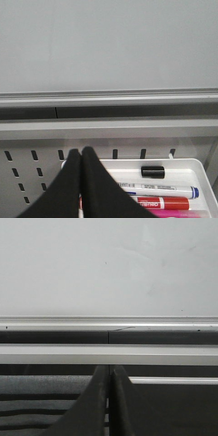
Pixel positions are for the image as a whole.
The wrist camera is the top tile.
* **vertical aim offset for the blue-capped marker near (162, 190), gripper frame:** 14.3 cm down
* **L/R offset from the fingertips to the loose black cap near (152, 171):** 10.5 cm to the right
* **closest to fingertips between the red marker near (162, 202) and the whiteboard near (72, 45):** The whiteboard
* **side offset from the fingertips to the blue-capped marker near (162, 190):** 10.9 cm to the right
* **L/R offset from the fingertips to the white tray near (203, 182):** 16.8 cm to the right
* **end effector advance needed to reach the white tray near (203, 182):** 15.0 cm
